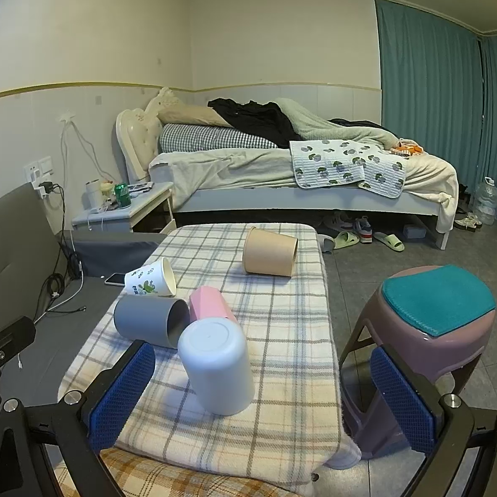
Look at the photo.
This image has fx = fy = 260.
Q1. If you numbered the tan cup at (270,252) and the grey cup at (150,320) from right to left, which would get number 1: the tan cup at (270,252) or the grey cup at (150,320)?
A1. The tan cup.

Q2. In a frame centered on the grey cup at (150,320) with image x pointing right, is the x coordinate of the tan cup at (270,252) positive or negative?
A2. Positive.

